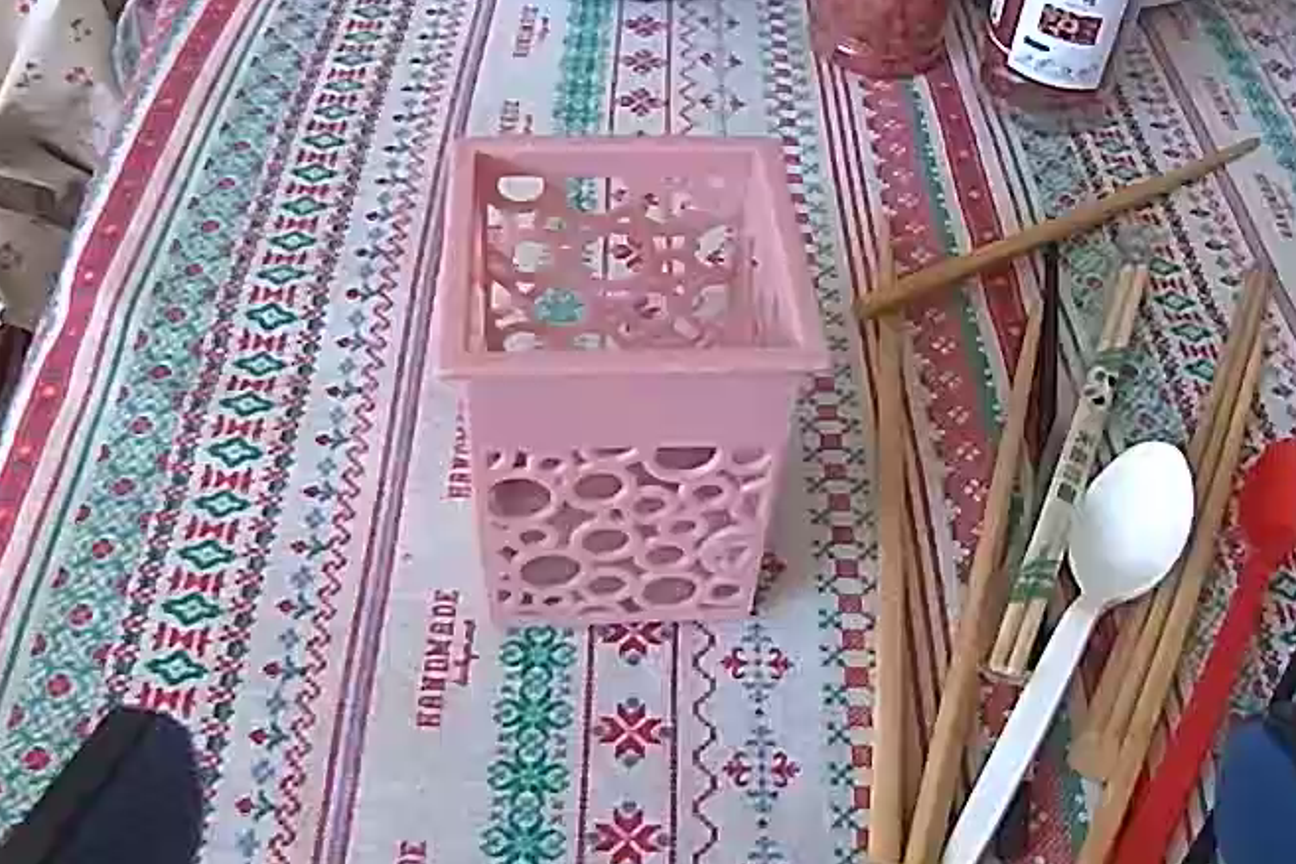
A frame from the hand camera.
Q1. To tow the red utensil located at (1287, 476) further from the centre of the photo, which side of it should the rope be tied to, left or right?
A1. right

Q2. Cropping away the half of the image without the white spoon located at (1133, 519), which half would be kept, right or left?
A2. right

